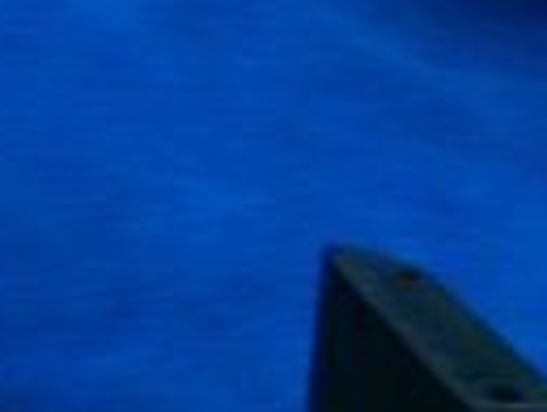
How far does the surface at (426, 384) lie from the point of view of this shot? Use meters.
0.079

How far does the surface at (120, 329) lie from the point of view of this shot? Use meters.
0.136

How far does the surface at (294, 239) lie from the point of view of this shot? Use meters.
0.163

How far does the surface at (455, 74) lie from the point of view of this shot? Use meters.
0.209

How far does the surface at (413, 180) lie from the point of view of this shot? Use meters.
0.185

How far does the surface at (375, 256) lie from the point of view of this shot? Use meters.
0.099

